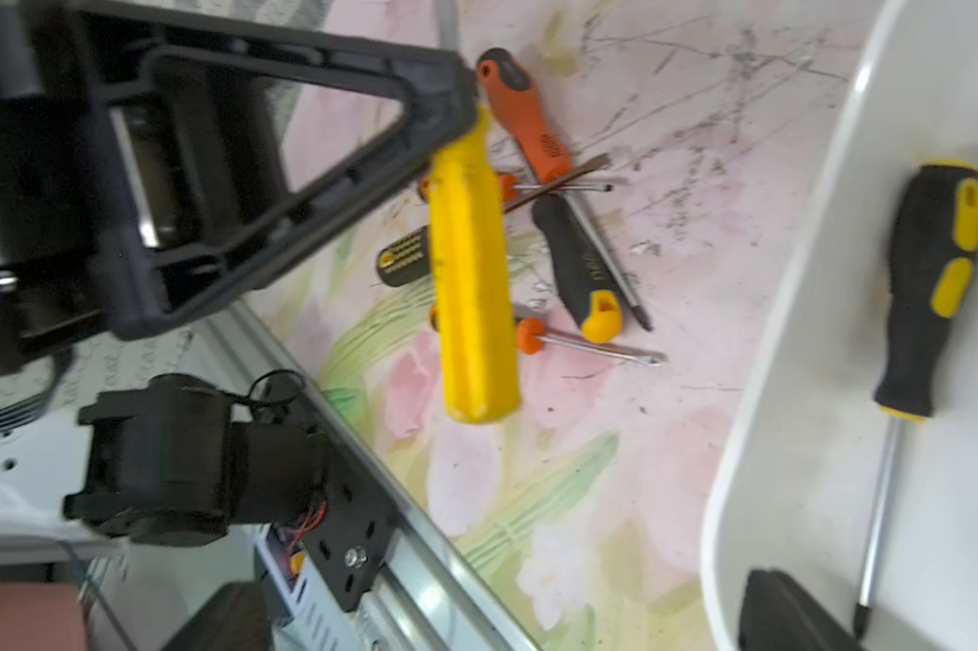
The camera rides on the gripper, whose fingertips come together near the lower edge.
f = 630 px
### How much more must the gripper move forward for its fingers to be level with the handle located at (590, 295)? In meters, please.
approx. 0.204 m

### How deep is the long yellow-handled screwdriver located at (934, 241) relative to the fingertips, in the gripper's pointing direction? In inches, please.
approx. 5.1 in

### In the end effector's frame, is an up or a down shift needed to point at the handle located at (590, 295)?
down

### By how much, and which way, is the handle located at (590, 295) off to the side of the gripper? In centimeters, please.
right: 4.4 cm

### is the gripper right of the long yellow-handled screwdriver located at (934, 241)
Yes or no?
no

